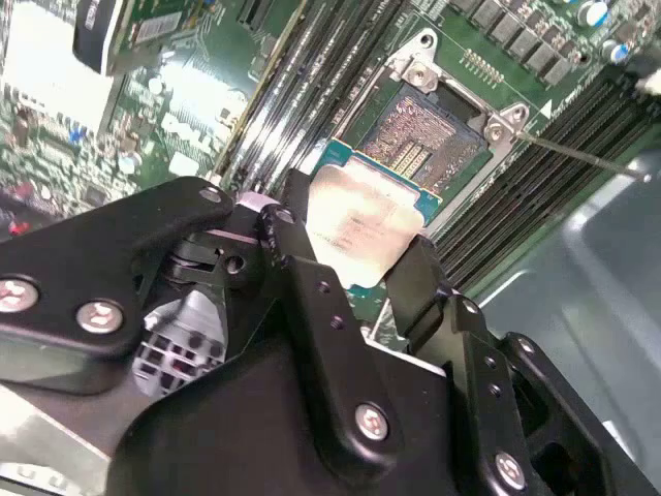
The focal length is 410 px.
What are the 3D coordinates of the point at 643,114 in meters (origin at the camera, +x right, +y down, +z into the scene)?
(0.143, -0.060, 0.184)

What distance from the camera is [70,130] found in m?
0.208

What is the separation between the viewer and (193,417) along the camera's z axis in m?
0.057

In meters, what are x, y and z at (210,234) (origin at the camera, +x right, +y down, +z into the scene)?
(-0.029, -0.003, 0.099)

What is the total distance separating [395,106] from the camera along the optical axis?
0.190m

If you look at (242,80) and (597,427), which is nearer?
(597,427)

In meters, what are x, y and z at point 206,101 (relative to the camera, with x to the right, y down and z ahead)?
(-0.060, -0.070, 0.197)

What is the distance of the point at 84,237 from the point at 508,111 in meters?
0.185

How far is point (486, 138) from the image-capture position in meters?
0.195

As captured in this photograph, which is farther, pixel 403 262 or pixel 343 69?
pixel 343 69

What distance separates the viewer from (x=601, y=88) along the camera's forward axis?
0.182 m

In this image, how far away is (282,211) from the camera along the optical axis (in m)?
0.116

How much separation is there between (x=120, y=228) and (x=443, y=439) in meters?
0.073

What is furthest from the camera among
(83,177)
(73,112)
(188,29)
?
(83,177)

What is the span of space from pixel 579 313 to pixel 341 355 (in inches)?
6.52

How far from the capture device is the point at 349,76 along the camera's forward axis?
186 millimetres

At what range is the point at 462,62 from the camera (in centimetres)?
18.2

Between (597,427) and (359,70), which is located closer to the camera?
(597,427)

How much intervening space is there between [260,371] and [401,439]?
0.082 ft

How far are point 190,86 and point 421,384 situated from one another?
0.567ft

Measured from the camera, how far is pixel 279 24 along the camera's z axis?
0.580ft

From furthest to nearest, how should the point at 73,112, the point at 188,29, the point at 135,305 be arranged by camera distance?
the point at 73,112 > the point at 188,29 > the point at 135,305

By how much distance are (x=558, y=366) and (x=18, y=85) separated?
28.5cm
